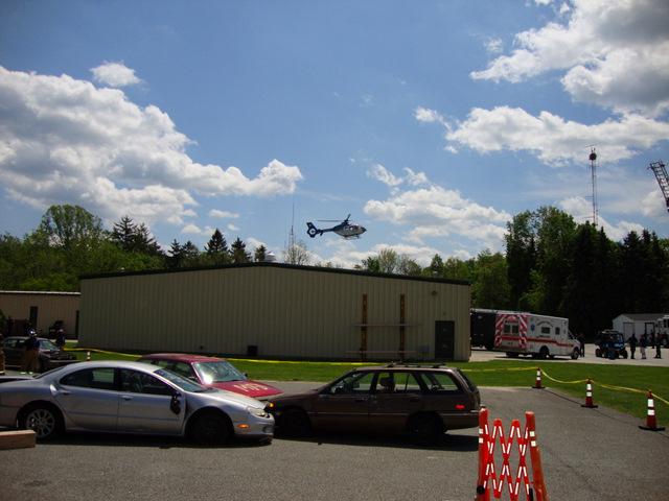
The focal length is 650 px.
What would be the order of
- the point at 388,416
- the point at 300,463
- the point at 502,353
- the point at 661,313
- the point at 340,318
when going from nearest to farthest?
the point at 300,463 < the point at 388,416 < the point at 340,318 < the point at 502,353 < the point at 661,313

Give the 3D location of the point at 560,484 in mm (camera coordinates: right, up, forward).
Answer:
(2999, -3110, 8570)

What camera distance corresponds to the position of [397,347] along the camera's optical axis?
37.8m

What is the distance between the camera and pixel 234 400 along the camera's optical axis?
1101 cm

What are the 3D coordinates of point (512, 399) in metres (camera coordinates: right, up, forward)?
(5.17, -4.32, 18.75)

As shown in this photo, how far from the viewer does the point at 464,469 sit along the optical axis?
373 inches

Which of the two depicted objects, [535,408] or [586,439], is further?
[535,408]

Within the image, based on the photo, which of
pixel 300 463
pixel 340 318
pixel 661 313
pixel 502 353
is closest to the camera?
pixel 300 463

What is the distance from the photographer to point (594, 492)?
8.20 metres

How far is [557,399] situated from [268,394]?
979 cm

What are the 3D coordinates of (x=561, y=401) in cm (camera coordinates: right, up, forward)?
(659, -438, 1873)

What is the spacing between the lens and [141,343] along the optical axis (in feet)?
134

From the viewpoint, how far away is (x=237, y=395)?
456 inches

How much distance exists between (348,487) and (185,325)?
3301 cm

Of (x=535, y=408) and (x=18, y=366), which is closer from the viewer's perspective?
(x=535, y=408)

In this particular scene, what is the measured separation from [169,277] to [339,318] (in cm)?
1117

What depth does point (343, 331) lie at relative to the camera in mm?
37750

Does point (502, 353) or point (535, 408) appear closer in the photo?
point (535, 408)

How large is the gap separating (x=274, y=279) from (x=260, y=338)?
361 centimetres

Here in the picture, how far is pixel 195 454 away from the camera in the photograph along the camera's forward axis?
32.2 ft

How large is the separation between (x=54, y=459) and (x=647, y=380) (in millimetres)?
24432

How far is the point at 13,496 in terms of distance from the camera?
7.20 meters

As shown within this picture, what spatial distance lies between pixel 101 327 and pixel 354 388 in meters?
33.9
